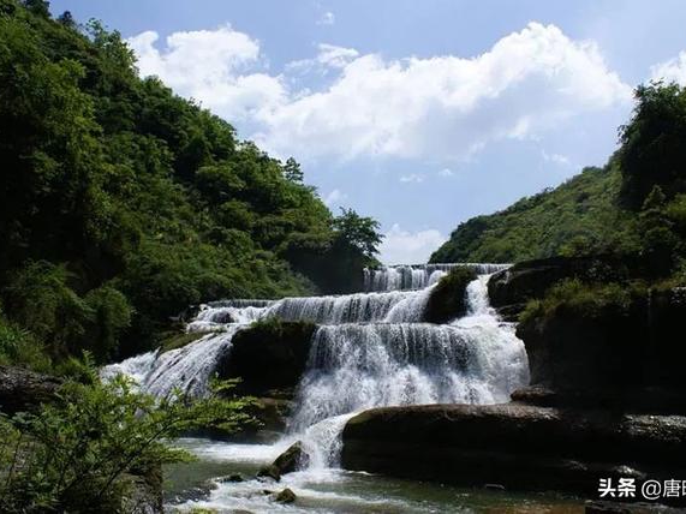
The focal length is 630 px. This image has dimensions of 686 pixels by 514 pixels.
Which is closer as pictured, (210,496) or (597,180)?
(210,496)

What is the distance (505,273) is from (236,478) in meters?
13.5

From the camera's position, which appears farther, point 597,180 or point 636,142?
point 597,180

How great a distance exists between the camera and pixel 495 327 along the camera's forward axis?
1897cm

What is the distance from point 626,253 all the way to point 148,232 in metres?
29.0

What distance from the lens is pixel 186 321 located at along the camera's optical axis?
2951 cm

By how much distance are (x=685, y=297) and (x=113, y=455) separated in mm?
13582

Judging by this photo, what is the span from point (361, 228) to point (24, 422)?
40606 millimetres

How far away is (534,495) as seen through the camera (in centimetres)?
1127

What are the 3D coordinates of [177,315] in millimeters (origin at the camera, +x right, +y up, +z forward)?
(-8067, -2836, 30728)

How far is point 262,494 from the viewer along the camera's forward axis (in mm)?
10826

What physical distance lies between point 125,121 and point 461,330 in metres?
42.4

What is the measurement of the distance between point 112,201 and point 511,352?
49.8 feet

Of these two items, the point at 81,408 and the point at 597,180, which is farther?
the point at 597,180

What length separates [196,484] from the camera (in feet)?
36.9

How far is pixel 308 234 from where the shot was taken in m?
46.9

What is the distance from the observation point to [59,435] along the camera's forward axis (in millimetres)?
3594

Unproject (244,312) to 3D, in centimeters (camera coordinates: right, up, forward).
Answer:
(-447, -254, 2861)

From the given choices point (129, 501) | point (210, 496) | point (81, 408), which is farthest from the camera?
point (210, 496)

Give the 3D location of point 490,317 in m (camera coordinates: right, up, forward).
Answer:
(5.02, -2.06, 21.29)

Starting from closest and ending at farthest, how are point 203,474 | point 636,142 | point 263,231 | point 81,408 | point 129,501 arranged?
1. point 81,408
2. point 129,501
3. point 203,474
4. point 636,142
5. point 263,231

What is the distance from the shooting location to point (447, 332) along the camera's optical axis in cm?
1844

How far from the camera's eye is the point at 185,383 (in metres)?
20.5
